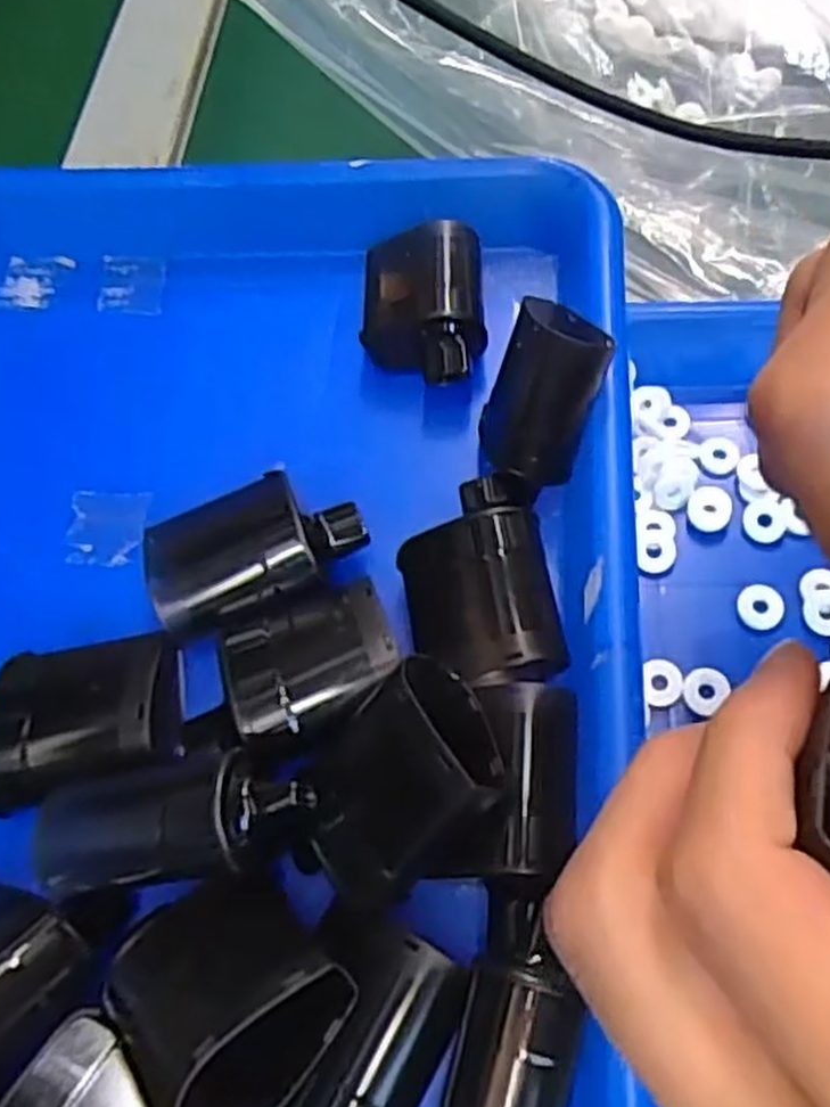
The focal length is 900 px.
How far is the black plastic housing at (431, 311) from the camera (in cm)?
28.2
